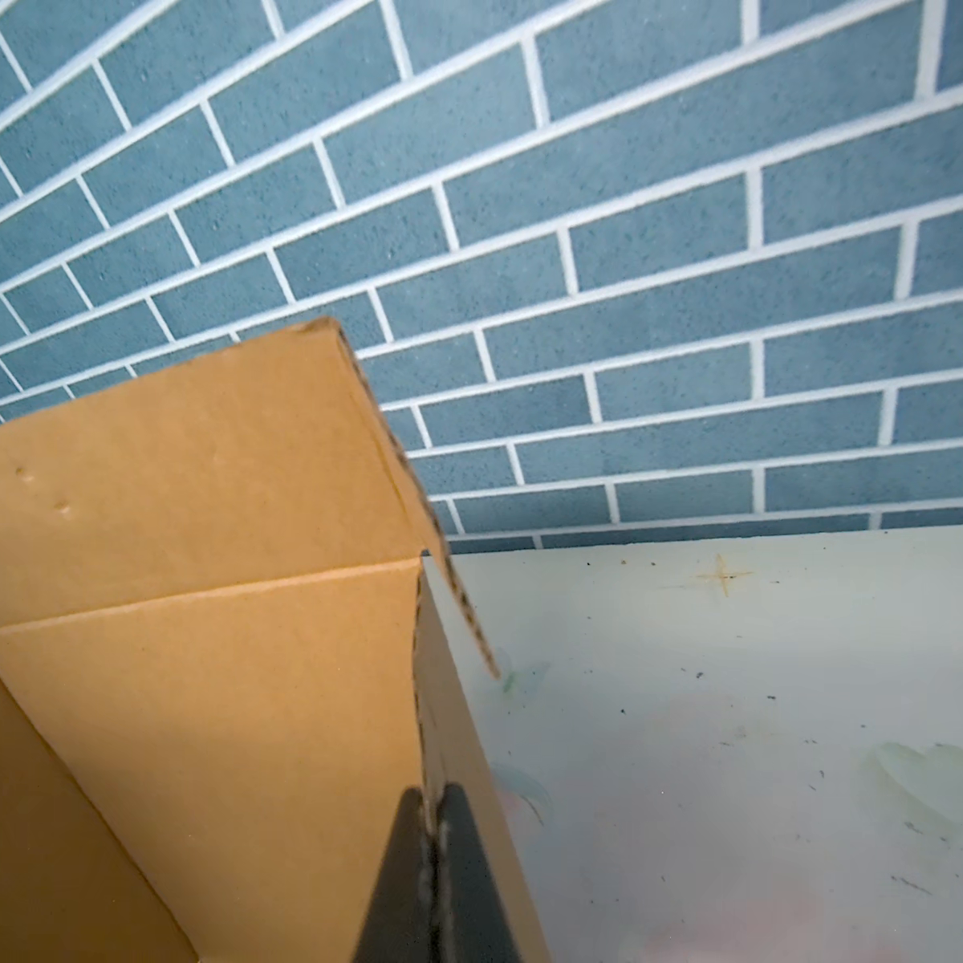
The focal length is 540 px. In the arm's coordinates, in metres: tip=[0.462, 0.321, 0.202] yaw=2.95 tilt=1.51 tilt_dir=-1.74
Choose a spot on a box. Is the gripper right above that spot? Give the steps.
Box: pixel (209, 666)
Where the gripper would land: below the image
Error right in the image ≈ -0.056 m
Error up in the image ≈ 0.046 m
Image right, in the arm's axes = (cos(yaw), sin(yaw)) = (cos(2.95), sin(2.95)) = (-0.982, 0.190)
Image up, in the arm's axes = (-sin(yaw), cos(yaw)) = (-0.190, -0.982)
Move = error right × image right + error up × image up = -0.056 × (-0.982, 0.190) + 0.046 × (-0.190, -0.982) = (0.046, -0.056) m
Goal = tip + move = (0.462, 0.321) + (0.046, -0.056) = (0.508, 0.265) m
Distance to move = √(0.046² + (-0.056)²) = 0.072 m
Lined up (within 0.02 m)? 0.072 ≥ 0.02, so no
